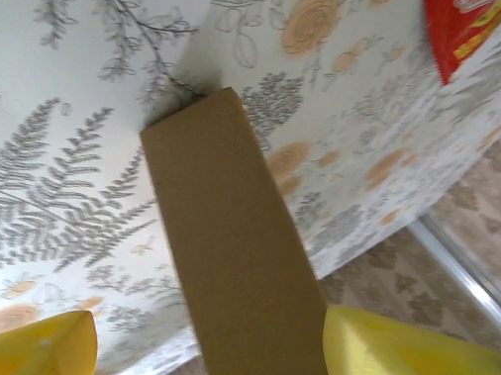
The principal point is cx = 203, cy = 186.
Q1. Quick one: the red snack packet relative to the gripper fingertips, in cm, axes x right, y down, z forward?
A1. (12.4, -11.8, 9.0)

